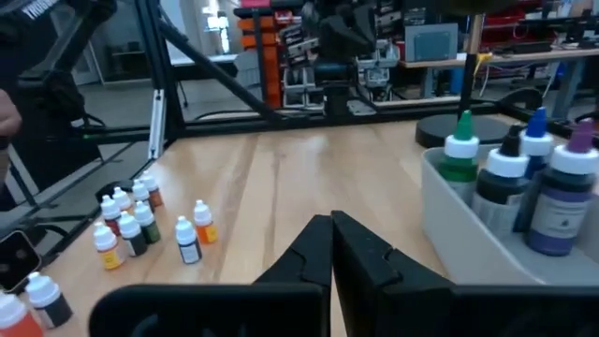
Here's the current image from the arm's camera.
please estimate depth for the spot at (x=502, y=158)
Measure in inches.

9.5 in

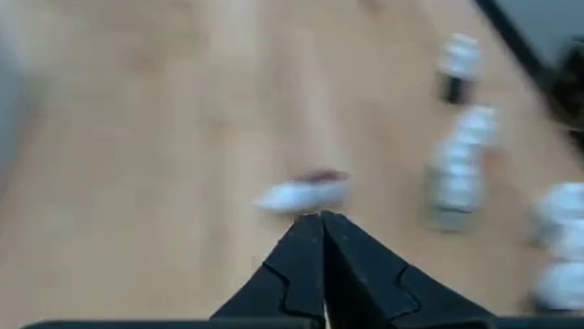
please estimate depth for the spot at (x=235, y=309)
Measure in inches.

2.4 in

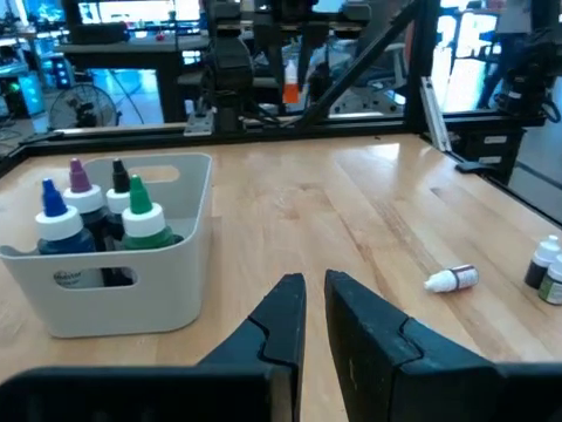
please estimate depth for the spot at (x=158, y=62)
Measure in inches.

41.5 in

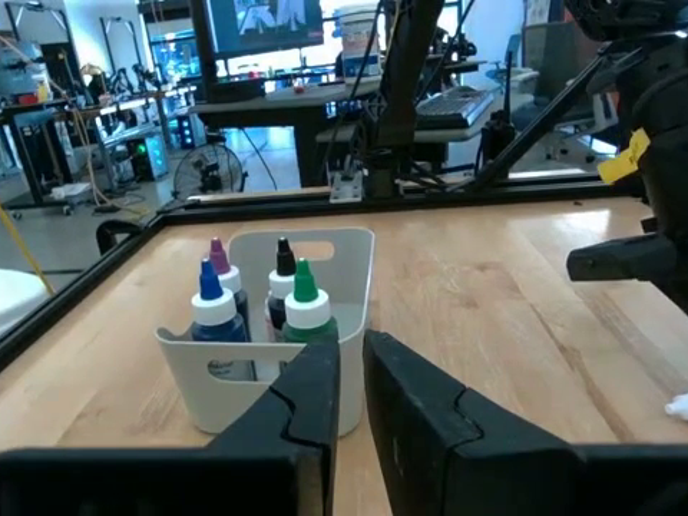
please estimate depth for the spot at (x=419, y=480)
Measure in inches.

2.8 in

